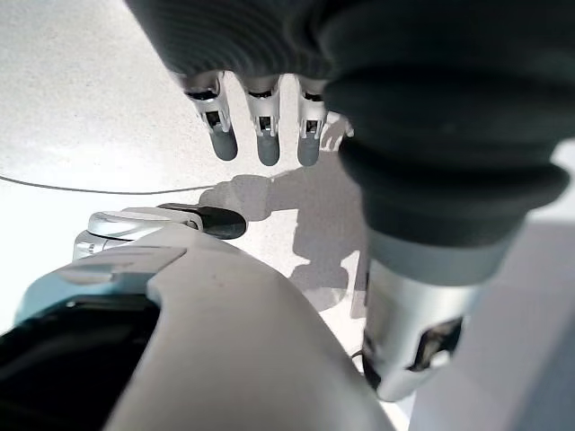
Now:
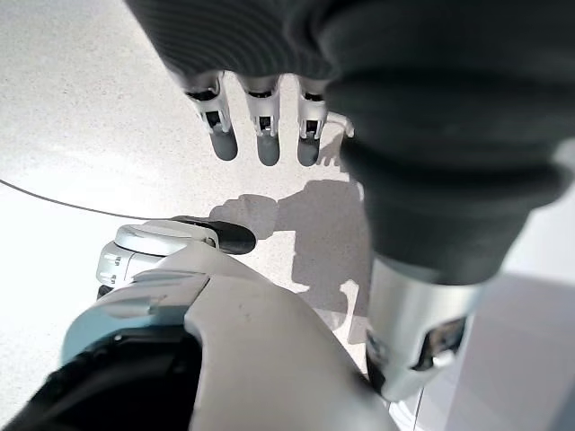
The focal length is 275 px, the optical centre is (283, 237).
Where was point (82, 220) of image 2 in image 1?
[66, 217]
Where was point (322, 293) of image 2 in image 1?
[321, 270]
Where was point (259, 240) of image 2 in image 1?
[251, 222]
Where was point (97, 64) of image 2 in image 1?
[60, 50]
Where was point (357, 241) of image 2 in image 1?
[352, 215]
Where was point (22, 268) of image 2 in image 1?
[14, 270]
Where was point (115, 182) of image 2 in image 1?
[95, 175]
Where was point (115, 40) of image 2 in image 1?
[76, 23]
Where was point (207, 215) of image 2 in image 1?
[196, 202]
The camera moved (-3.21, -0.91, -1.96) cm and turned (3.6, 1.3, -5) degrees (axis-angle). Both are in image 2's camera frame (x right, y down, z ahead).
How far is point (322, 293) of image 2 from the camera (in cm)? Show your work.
Same point in image 1: (321, 270)
Lens distortion: small
With the camera's turn undone = (321, 270) rotated by (-3.6, -1.3, 5) degrees = (311, 290)
Disparity in x = 311 − 322 = -11 px
Pixels from centre = 311 − 283 = 28 px
Depth = (focal length × move right − pixels from centre × move ahead) ÷ disparity = (275 × (-3.21) − 28 × (-1.96)) ÷ (-11) = (-882.75 − (-54.88)) ÷ (-11) = -827.87 ÷ (-11) = 75.3 cm
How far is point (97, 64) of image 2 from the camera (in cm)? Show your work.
Same point in image 1: (60, 50)
Lens distortion: small
With the camera's turn undone = (60, 50) rotated by (-3.6, -1.3, 5) degrees = (75, 53)
Disparity in x = 75 − 97 = -22 px
Pixels from centre = 75 − 283 = -208 px
Depth = (focal length × move right − pixels from centre × move ahead) ÷ disparity = (275 × (-3.21) − (-208) × (-1.96)) ÷ (-22) = (-882.75 − 407.68) ÷ (-22) = -1290.43 ÷ (-22) = 58.7 cm
